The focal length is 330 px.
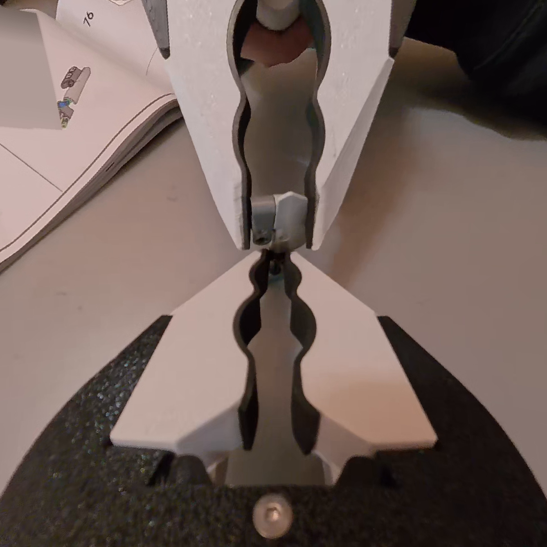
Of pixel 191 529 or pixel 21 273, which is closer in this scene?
pixel 191 529

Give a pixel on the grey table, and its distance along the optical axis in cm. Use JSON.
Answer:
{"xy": [435, 279], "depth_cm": 17.2}

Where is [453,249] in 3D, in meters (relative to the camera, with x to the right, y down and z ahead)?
(0.098, -0.012, 0.180)

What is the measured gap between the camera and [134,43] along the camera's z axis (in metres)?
0.22

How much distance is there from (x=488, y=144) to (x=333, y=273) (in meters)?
0.14

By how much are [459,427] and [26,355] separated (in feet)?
0.57

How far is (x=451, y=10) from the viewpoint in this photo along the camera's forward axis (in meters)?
0.18

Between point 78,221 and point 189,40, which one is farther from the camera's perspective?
point 78,221

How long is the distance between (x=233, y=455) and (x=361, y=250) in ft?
0.38

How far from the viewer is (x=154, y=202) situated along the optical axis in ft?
0.61

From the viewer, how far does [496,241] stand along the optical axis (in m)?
0.18

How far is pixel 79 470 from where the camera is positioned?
58 millimetres

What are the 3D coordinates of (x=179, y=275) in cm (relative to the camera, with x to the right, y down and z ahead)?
(-4.8, 0.2, 16.8)

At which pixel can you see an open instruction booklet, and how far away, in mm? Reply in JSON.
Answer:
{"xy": [10, 202], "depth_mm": 178}

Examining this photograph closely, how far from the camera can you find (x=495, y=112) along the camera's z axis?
22.2 cm

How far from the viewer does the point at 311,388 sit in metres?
0.07

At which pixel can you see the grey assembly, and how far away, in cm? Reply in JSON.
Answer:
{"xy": [280, 219], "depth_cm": 11.6}

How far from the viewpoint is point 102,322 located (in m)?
0.16

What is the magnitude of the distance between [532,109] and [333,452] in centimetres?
24.1
